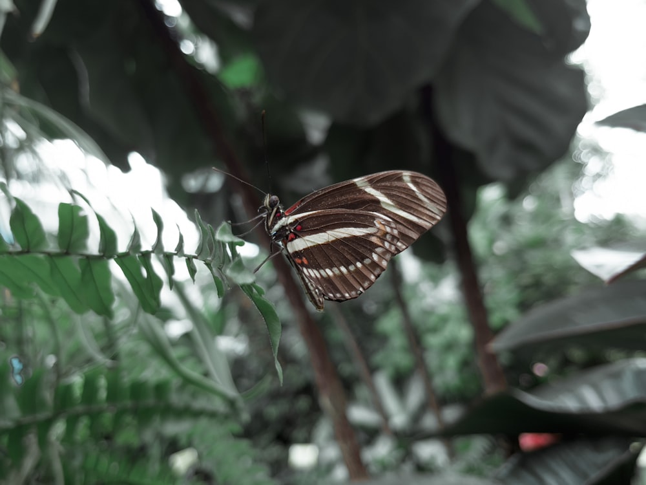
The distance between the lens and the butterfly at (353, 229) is 18.2 centimetres.
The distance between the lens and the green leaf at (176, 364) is 22.7 centimetres.
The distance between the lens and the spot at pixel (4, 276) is 16.3 centimetres.
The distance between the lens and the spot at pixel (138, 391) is 24.6 centimetres.
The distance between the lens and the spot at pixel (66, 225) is 15.9 centimetres.
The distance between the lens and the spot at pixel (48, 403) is 22.0 centimetres.
